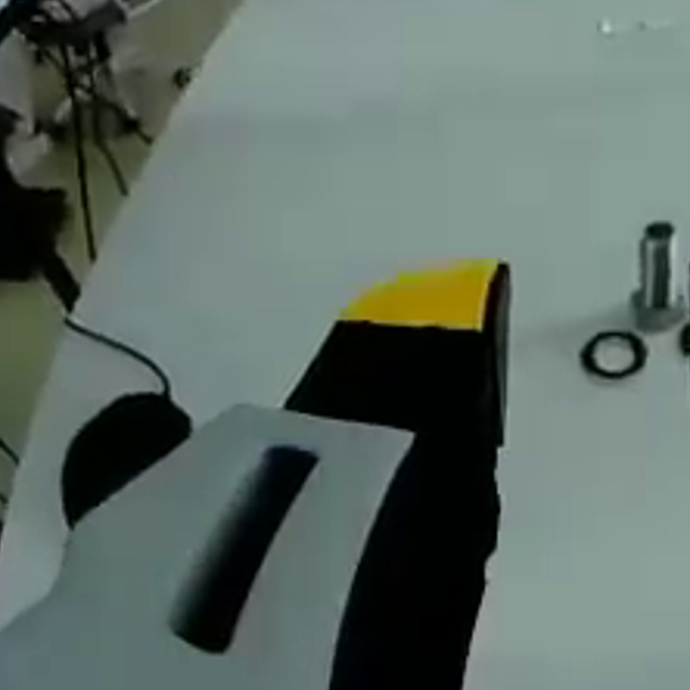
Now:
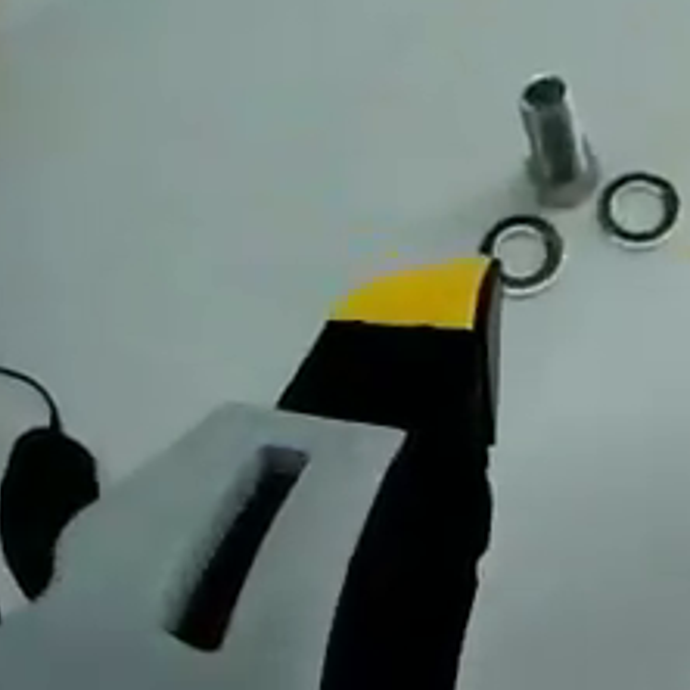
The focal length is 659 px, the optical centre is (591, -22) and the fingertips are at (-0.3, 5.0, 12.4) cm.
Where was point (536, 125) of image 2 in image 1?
[650, 256]
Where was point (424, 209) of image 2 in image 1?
[534, 321]
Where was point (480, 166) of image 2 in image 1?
[590, 294]
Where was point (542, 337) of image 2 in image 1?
[619, 420]
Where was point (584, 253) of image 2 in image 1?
[664, 363]
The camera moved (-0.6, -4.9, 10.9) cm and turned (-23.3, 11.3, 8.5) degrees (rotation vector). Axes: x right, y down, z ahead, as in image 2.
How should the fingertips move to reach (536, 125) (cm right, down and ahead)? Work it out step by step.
Same point in image 1: (650, 256)
Lens distortion: too large to triangulate
Depth by eye ≈ 23.1 cm
Right of the camera ≈ -2.0 cm
Down from the camera ≈ 5.3 cm
Offset = (right, down, depth) − fingertips = (-2.0, 5.3, 23.1) − (-0.3, 5.0, 12.4) = (-1.7, 0.3, 10.7) cm
Between the fingers? no
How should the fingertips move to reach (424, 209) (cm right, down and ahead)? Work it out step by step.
Same point in image 1: (534, 321)
Lens distortion: too large to triangulate
Depth by eye ≈ 26.7 cm
Right of the camera ≈ -7.3 cm
Down from the camera ≈ 10.1 cm
Offset = (right, down, depth) − fingertips = (-7.3, 10.1, 26.7) − (-0.3, 5.0, 12.4) = (-7.0, 5.1, 14.3) cm
Between the fingers? no
